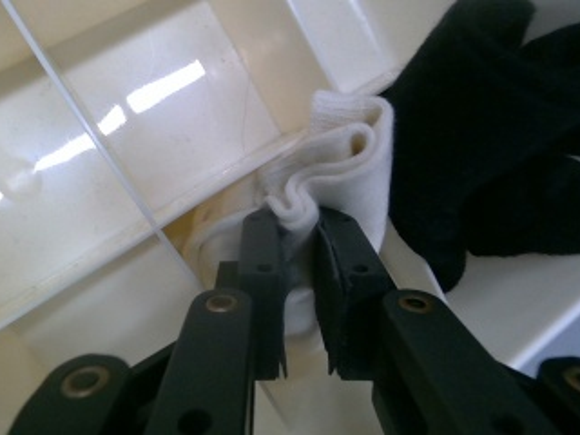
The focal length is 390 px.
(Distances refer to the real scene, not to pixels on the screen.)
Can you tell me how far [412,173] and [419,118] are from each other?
0.013 meters

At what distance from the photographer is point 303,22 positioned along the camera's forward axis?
146mm

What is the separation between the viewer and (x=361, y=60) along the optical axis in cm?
15.6

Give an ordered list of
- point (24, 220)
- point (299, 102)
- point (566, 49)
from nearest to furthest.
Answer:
1. point (566, 49)
2. point (24, 220)
3. point (299, 102)

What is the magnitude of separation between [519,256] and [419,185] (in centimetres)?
4.9

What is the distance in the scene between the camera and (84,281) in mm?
126

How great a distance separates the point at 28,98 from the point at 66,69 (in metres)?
0.015

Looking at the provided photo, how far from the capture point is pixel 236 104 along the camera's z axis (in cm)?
14.0

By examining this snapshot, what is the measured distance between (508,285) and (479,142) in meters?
0.050

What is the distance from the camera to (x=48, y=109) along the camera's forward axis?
0.391 feet

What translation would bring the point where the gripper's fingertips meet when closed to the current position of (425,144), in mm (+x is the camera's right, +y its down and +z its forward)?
(29, -24, -24)

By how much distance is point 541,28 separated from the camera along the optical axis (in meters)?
0.108

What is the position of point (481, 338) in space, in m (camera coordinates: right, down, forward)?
(0.047, 0.030, 0.101)

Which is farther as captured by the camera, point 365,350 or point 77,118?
point 77,118

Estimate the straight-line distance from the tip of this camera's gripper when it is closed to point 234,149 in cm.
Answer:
4.7

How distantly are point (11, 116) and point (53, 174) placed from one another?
0.070 ft

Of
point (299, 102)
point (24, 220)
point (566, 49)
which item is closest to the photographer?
point (566, 49)

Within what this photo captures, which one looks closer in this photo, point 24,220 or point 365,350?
point 365,350

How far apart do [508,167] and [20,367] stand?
142 millimetres

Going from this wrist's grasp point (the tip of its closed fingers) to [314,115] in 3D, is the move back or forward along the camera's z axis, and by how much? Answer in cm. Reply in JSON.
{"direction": "back", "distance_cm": 3.2}

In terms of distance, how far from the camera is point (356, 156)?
3.07 inches

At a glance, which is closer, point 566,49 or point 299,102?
point 566,49

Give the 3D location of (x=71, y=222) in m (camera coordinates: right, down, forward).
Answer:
(-0.072, 0.001, 0.124)

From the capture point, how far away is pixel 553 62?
9.4cm

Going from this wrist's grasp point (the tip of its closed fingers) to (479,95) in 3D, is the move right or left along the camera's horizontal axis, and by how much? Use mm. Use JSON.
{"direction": "right", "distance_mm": 35}

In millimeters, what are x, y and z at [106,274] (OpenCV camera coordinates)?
(-62, 19, 128)

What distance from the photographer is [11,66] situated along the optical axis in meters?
0.114
